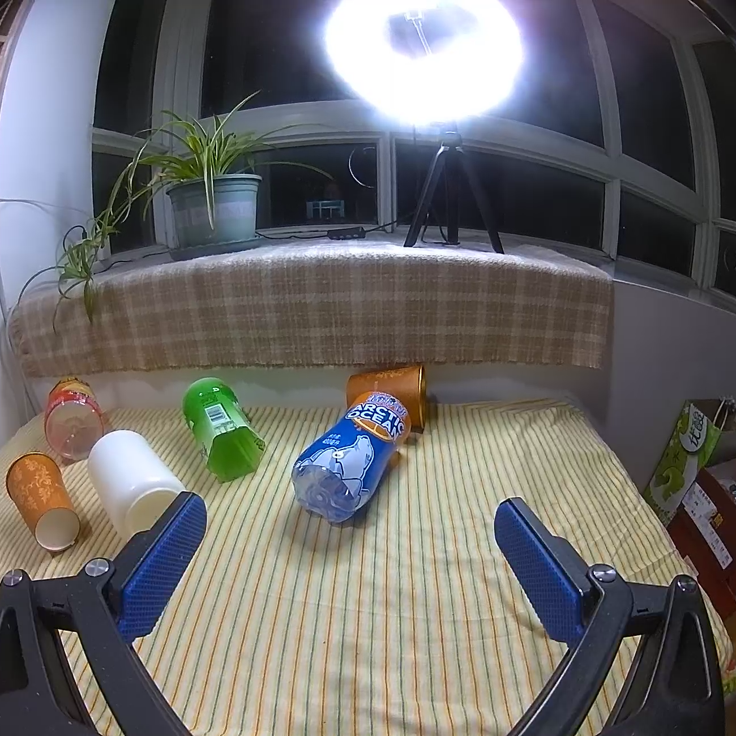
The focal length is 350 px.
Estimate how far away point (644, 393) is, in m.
0.429
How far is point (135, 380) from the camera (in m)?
0.417
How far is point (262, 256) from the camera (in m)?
0.349
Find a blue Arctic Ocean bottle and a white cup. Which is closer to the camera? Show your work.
Blue Arctic Ocean bottle: pixel (351, 459), depth ≈ 25.4 cm
White cup: pixel (133, 482), depth ≈ 21.1 cm
Comparison: 21.1 < 25.4
Closer to the camera: white cup
